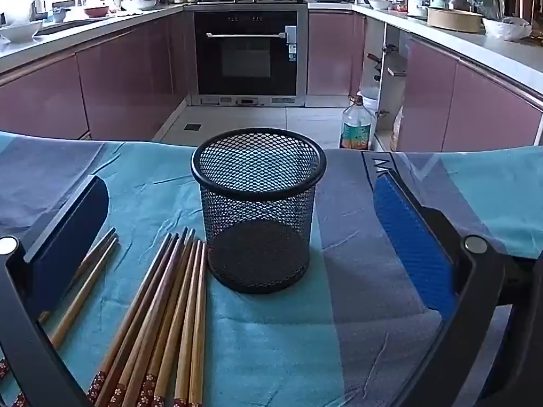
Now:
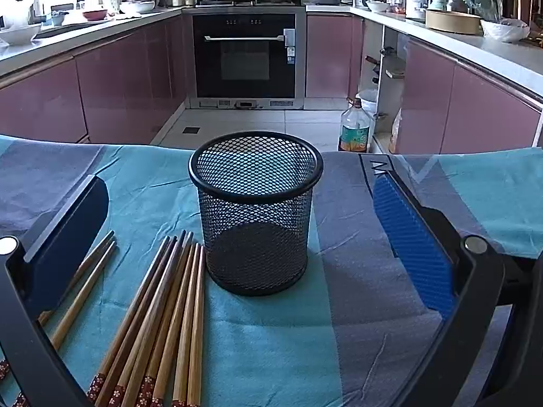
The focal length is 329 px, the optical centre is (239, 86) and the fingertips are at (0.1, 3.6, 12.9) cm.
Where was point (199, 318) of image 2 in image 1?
[200, 316]
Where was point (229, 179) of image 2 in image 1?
[231, 176]
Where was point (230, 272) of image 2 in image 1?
[232, 270]
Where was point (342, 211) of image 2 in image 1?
[344, 208]
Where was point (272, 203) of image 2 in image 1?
[274, 200]
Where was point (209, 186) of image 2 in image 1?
[211, 182]
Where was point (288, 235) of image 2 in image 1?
[290, 232]
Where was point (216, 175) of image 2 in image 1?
[218, 172]
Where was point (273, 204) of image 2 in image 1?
[276, 201]
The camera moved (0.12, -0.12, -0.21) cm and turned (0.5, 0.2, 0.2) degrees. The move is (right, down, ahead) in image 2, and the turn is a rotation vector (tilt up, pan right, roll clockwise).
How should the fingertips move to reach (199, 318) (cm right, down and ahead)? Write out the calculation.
Match in image 1: (200, 316)
Lens distortion: too large to triangulate
Estimated depth ≈ 18.3 cm
Right of the camera ≈ -2.8 cm
Down from the camera ≈ 15.9 cm
From the fingertips = (right, down, depth) − fingertips = (-2.8, 15.9, 18.3) − (0.1, 3.6, 12.9) = (-2.9, 12.3, 5.4) cm
If I closed now, would that point be between the fingertips? no
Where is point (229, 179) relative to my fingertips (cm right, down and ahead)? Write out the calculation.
Match in image 1: (231, 176)
Lens distortion: small
Corrected for the turn = (231, 176) rotated by (-0.5, -0.2, -0.2) degrees = (230, 179)
Disparity in x = 230 − 229 = 1 px, too small to triangulate
Estimated depth ≈ 23.9 cm
Right of the camera ≈ -0.8 cm
Down from the camera ≈ 7.0 cm
From the fingertips = (right, down, depth) − fingertips = (-0.8, 7.0, 23.9) − (0.1, 3.6, 12.9) = (-0.9, 3.4, 11.0) cm
If I closed now, would that point be between the fingertips? no
